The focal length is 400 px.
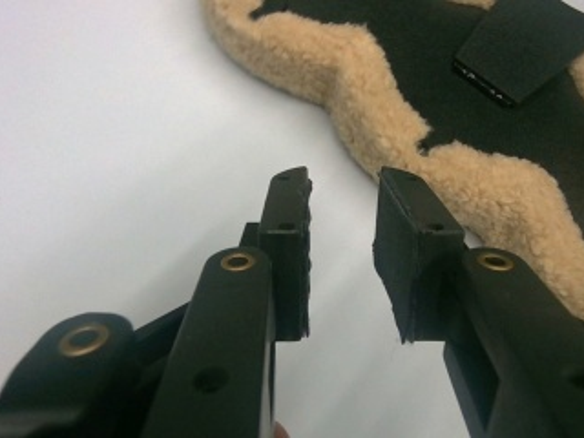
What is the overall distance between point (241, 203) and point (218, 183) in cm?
1.3

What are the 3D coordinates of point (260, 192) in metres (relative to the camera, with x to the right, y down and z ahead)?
(-0.013, -0.011, 0.164)

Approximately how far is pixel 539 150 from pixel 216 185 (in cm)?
14.7

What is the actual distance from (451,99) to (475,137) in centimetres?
2.3

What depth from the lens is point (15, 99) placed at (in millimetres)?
173

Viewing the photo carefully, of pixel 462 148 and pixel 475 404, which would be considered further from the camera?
pixel 462 148

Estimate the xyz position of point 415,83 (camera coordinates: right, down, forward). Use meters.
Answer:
(0.059, -0.065, 0.184)

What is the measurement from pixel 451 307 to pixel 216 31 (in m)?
0.166

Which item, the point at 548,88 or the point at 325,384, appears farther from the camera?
the point at 548,88

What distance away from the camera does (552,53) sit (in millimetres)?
197

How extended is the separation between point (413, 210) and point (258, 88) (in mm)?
126

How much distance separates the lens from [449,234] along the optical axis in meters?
0.076

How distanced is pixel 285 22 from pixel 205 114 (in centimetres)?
5.3

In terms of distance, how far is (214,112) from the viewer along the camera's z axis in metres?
0.179

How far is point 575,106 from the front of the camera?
19.1 cm

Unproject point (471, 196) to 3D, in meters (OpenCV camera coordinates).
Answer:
(0.071, -0.009, 0.151)

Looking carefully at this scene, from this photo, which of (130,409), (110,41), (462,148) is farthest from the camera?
(110,41)

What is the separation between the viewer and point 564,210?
0.154 m

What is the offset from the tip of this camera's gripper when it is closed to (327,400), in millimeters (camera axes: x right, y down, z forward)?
(0, 66, 26)

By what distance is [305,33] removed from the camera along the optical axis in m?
0.170

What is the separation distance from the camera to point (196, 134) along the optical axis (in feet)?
0.570

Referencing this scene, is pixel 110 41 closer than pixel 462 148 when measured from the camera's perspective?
No

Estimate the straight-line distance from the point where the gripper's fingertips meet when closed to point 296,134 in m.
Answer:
0.079

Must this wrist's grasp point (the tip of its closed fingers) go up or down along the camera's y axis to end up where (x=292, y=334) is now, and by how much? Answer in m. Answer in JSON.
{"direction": "down", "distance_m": 0.030}

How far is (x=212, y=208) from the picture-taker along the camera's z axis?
0.524ft

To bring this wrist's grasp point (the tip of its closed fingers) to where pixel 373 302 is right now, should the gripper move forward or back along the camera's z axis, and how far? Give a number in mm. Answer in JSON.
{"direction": "forward", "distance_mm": 42}

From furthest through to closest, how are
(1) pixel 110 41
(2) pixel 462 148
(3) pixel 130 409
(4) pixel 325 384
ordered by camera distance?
(1) pixel 110 41
(2) pixel 462 148
(4) pixel 325 384
(3) pixel 130 409
